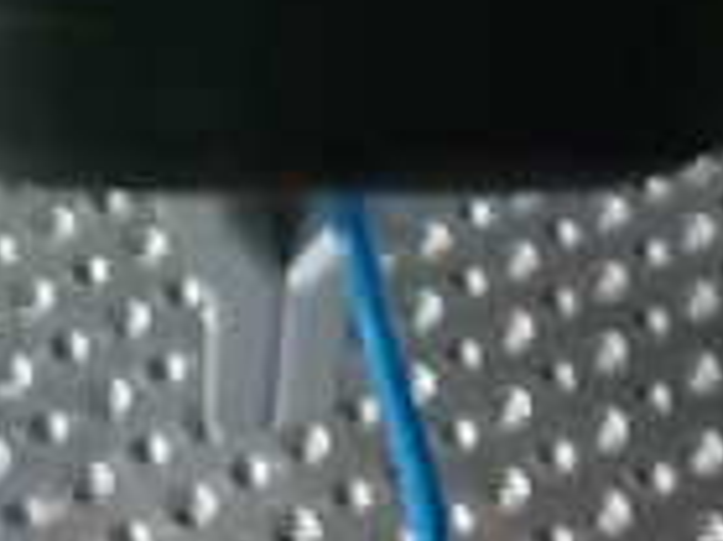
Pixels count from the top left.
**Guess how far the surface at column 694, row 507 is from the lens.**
Around 32.5 cm.

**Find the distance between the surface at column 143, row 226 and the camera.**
Approximately 33.7 cm.

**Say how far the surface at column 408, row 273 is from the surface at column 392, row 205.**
Looks like 1.9 cm.

